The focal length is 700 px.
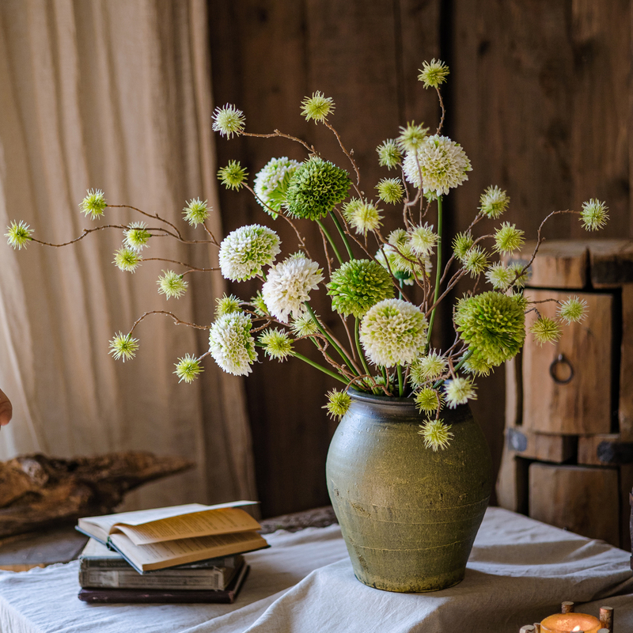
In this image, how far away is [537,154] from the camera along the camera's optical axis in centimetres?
206

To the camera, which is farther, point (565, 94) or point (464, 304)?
point (565, 94)

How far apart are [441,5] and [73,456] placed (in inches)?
63.5

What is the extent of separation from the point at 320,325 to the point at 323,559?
1.45 ft

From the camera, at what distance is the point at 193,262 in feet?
6.38

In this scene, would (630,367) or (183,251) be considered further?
(183,251)

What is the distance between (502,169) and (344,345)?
704 millimetres

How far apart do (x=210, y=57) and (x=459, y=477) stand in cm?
143

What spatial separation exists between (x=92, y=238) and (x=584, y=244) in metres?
1.17

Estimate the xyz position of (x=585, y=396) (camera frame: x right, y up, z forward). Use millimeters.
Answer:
(513, -152, 1333)

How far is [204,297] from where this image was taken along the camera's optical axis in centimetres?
196

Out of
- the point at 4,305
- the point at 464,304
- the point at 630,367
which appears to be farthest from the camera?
the point at 4,305

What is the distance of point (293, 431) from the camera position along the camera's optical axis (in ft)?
7.02

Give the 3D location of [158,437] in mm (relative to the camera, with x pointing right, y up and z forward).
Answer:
(-433, -333, 1920)

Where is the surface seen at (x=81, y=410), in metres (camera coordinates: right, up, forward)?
(-0.61, -0.24, 1.80)

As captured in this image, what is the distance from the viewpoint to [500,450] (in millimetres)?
2129

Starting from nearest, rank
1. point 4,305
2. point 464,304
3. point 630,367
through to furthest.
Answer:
1. point 464,304
2. point 630,367
3. point 4,305

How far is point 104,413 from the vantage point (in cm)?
183

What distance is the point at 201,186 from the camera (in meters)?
1.92

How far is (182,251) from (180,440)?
52 cm

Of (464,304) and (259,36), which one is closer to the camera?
(464,304)

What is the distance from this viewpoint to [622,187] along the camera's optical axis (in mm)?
1960

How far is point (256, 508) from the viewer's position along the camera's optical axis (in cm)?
213
